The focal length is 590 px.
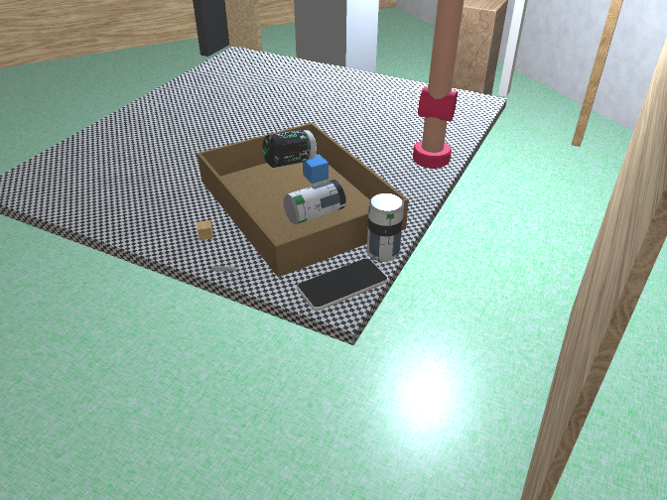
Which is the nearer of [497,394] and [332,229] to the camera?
[332,229]

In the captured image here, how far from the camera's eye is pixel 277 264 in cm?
110.4

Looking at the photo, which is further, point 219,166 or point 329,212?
point 219,166

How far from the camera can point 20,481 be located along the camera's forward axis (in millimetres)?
1573

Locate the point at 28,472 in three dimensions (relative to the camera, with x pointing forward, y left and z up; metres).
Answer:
(1.593, 0.820, -0.598)

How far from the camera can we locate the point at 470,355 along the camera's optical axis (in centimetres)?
191.3

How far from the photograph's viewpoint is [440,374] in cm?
185.3

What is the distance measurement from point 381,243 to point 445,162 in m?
0.406

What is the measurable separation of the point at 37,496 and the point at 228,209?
94.9cm

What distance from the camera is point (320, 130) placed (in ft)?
4.696

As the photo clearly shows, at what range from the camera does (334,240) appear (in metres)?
1.150

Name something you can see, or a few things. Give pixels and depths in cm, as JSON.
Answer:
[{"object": "block", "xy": [204, 230], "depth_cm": 120.2}, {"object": "can", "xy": [384, 227], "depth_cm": 110.3}]

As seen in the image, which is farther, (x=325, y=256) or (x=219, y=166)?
(x=219, y=166)

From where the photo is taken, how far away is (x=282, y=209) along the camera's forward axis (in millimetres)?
1294

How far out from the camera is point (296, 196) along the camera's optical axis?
1216 millimetres

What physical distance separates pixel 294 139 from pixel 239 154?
16.3cm

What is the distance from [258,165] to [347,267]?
44.4cm

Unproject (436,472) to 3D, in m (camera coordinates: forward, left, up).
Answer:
(1.591, -0.276, -0.599)
